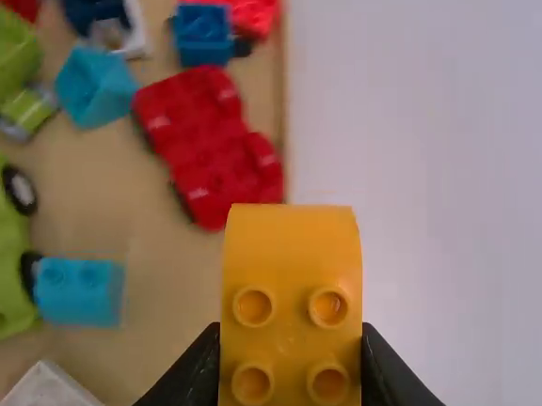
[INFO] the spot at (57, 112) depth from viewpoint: 22.8 centimeters
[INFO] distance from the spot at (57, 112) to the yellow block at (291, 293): 21.2 centimeters
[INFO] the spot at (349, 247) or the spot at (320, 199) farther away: The spot at (320, 199)
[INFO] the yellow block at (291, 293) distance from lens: 8.4 centimeters
